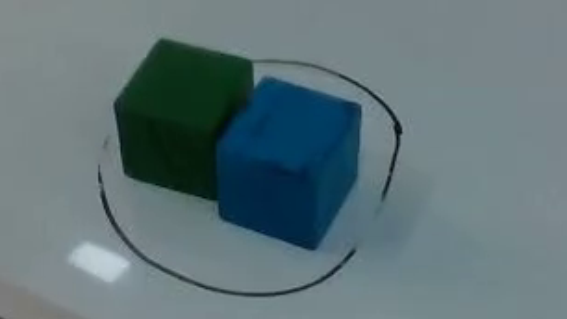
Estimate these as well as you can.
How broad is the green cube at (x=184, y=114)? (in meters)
0.050 m

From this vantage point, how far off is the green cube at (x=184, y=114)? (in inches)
19.2 in

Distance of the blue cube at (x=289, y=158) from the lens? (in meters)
0.467 m

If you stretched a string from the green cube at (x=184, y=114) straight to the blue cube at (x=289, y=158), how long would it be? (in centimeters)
5.4 cm

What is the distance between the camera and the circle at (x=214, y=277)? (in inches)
19.3 in

